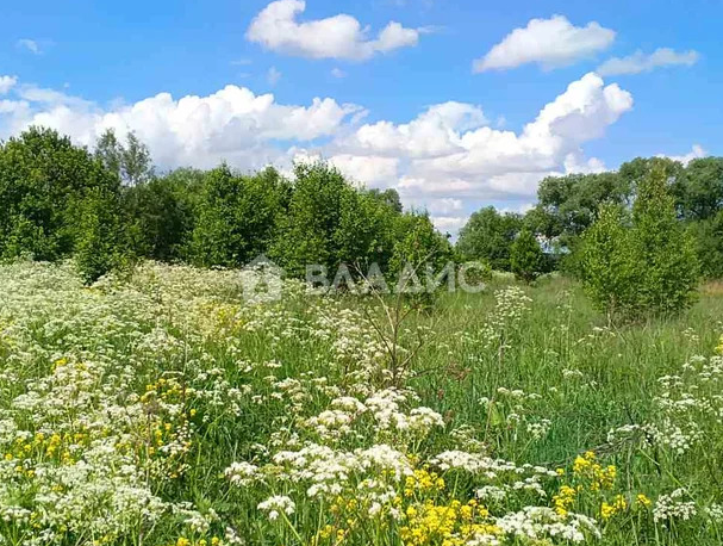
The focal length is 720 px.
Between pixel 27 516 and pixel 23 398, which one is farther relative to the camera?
pixel 23 398

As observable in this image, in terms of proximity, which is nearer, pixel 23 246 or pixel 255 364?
pixel 255 364

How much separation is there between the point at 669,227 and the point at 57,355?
41.1 feet

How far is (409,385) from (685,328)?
6638mm

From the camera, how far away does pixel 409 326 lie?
34.1 feet

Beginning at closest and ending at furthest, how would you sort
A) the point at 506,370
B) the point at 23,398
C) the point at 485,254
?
the point at 23,398
the point at 506,370
the point at 485,254

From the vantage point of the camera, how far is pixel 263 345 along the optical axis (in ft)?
28.9

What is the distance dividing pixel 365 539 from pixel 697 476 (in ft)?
8.95

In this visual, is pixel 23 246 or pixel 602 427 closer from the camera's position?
pixel 602 427

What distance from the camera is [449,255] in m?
20.2

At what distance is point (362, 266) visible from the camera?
66.1 ft

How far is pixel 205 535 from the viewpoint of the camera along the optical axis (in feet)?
12.9

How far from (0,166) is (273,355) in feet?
79.7

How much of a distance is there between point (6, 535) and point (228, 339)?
5.11m

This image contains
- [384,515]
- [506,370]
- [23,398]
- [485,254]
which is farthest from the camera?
[485,254]

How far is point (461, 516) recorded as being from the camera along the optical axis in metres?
4.02

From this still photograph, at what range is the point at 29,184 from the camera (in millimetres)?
28069

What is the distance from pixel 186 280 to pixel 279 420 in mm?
11266

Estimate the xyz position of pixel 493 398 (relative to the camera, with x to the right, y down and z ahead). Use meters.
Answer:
(1.27, 1.21, 6.86)

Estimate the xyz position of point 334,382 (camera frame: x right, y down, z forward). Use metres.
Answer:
(-0.26, 1.05, 6.86)

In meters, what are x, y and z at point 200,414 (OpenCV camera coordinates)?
(-1.36, 1.20, 6.04)

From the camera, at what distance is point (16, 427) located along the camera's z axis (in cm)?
469

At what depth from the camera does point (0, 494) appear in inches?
150
